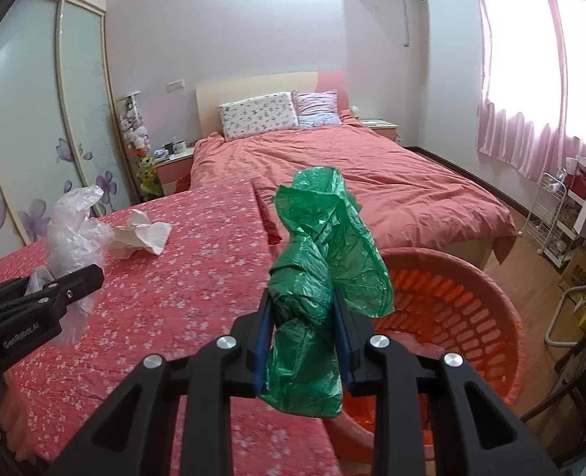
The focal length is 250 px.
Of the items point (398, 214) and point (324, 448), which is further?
point (398, 214)

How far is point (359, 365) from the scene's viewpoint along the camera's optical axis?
0.228 ft

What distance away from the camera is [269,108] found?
201.8cm

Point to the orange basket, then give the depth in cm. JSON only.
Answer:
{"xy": [486, 295], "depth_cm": 25.7}

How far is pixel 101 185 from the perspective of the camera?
1569 millimetres

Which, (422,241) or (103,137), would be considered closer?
(422,241)

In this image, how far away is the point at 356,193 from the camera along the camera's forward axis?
996 millimetres

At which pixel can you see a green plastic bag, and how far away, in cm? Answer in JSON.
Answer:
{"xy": [325, 271], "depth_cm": 11.1}

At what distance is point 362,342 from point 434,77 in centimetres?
325.2

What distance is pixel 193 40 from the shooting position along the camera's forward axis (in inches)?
64.76

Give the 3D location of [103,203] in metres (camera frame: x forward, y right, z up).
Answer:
(1.598, -1.575, 0.276)

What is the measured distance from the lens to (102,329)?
23.8cm

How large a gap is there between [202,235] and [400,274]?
32.1 cm

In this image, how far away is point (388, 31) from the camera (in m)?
1.940

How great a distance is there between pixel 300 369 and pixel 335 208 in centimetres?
8.1

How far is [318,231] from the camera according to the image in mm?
122

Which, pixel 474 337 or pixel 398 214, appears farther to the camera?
pixel 398 214

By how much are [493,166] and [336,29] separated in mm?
2135

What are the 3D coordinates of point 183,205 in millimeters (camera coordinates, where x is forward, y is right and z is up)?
(495, -238, 69)
